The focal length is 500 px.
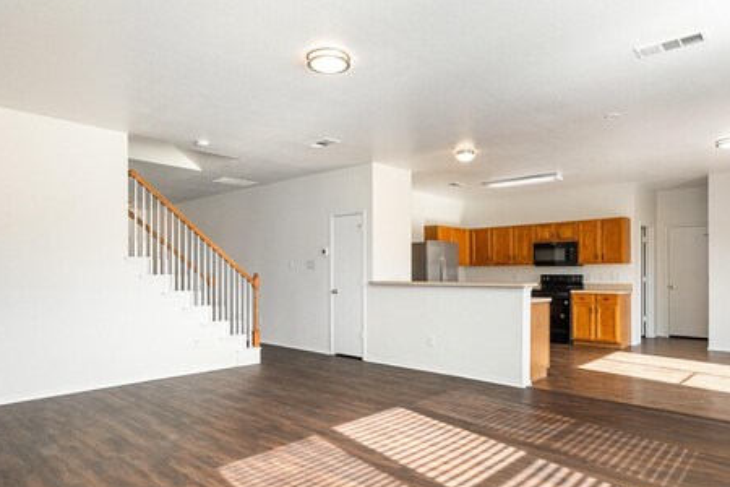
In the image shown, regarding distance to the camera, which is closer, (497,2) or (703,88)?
(497,2)

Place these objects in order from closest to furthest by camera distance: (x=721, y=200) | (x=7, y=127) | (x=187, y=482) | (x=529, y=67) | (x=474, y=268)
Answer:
(x=187, y=482), (x=529, y=67), (x=7, y=127), (x=721, y=200), (x=474, y=268)

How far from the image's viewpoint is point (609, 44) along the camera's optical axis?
343 centimetres

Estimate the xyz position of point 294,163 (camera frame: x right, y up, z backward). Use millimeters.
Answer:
(-967, 1092, -7040)

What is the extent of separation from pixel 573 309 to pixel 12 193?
801cm

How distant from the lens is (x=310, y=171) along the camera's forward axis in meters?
7.59

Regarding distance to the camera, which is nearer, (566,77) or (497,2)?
(497,2)

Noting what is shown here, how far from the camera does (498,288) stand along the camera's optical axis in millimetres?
5500

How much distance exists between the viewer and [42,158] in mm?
5147

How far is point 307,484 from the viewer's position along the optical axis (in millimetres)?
2866

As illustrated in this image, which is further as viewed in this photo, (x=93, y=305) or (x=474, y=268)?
(x=474, y=268)

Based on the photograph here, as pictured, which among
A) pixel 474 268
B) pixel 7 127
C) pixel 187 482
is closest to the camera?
pixel 187 482

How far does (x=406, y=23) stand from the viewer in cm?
320

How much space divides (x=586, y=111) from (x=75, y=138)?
5138 mm

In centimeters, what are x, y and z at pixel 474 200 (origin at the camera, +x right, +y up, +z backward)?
(226, 86, -1026)

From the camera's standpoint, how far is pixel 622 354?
727cm

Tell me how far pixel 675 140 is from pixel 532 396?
3421 mm

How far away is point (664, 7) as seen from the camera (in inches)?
116

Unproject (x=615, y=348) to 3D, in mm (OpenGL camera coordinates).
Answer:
(4070, -1705, -7829)

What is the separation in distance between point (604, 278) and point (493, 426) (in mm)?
5744

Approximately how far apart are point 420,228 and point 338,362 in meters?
3.50

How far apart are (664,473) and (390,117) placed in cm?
373

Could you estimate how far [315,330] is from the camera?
7760 millimetres
